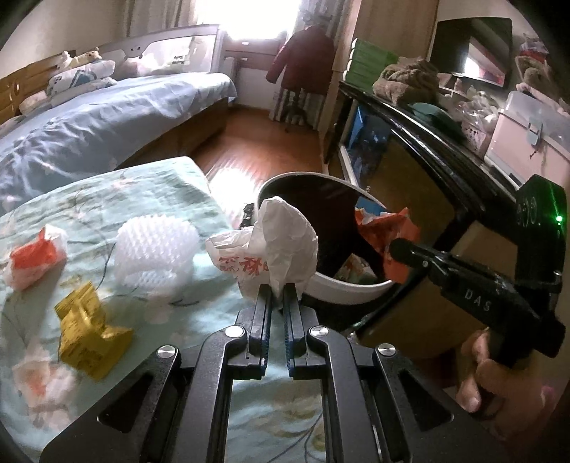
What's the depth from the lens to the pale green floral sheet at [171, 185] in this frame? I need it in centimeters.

roughly 28.8 centimeters

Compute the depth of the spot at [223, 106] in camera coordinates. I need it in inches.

roughly 57.9 inches

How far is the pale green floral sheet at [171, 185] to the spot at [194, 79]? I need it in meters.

roughly 1.188 meters

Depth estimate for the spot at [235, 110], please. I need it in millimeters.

roughly 2241 millimeters

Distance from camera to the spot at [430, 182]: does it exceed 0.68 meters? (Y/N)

N

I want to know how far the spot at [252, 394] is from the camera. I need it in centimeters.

roughly 13.2 centimeters

